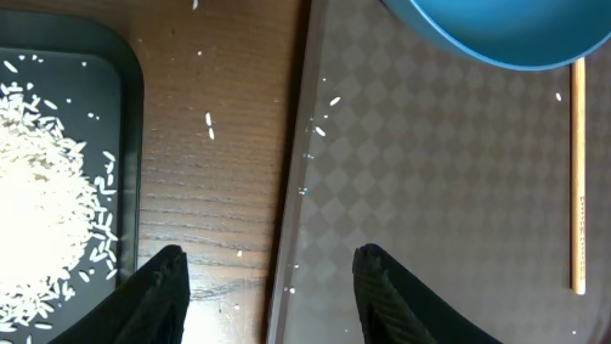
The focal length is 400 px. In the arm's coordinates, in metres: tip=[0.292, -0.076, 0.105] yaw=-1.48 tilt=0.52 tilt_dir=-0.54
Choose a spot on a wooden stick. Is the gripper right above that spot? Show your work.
Wooden stick: at (576, 157)
Going straight down, the gripper lands at: (193, 181)
Offset right in the picture ≈ 0.271 m
Offset up in the picture ≈ 0.005 m
Picture right, in the arm's axes = (cos(yaw), sin(yaw)) = (cos(-1.48), sin(-1.48)) = (0.091, -0.996)
Picture up, in the arm's axes = (-sin(yaw), cos(yaw)) = (0.996, 0.091)
Move = offset right × picture right + offset up × picture up = 0.271 × (0.091, -0.996) + 0.005 × (0.996, 0.091) = (0.030, -0.269) m
Goal = tip + move = (0.292, -0.076) + (0.030, -0.269) = (0.322, -0.345) m
Distance to move = √(0.030² + (-0.269)²) = 0.271 m
Lined up (within 0.02 m)? 0.271 ≥ 0.02, so no
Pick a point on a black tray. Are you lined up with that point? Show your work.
Black tray: at (85, 72)
Going straight down, the gripper lands at: (193, 181)
Offset right in the picture ≈ -0.050 m
Offset up in the picture ≈ 0.055 m
Picture right, in the arm's axes = (cos(yaw), sin(yaw)) = (cos(-1.48), sin(-1.48)) = (0.091, -0.996)
Picture up, in the arm's axes = (-sin(yaw), cos(yaw)) = (0.996, 0.091)
Move = offset right × picture right + offset up × picture up = -0.050 × (0.091, -0.996) + 0.055 × (0.996, 0.091) = (0.050, 0.055) m
Goal = tip + move = (0.292, -0.076) + (0.050, 0.055) = (0.342, -0.021) m
Distance to move = √(0.050² + 0.055²) = 0.074 m
Lined up (within 0.02 m)? 0.074 ≥ 0.02, so no
